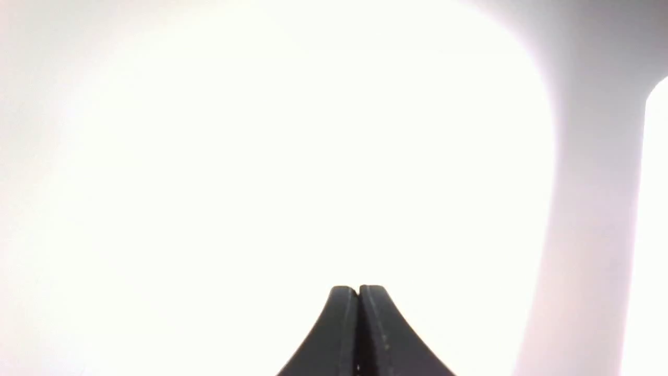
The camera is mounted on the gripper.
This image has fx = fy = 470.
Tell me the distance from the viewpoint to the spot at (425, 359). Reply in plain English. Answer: Somewhere near 81 mm.
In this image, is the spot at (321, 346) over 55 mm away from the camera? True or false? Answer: True.
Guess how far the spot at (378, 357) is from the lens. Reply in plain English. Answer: Around 81 mm.
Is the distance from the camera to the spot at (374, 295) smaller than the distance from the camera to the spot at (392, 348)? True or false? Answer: False.
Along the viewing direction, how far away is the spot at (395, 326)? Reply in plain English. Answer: It's roughly 93 mm from the lens.
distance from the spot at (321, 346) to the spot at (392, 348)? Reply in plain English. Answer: I'd say 13 mm.
